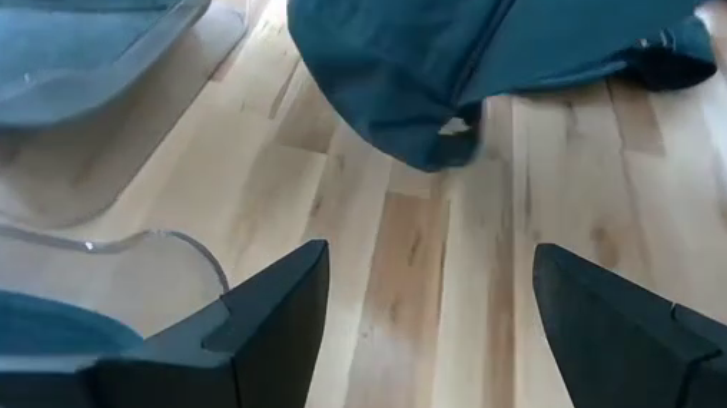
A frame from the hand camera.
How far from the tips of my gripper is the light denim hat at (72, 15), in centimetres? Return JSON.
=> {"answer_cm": 25.9}
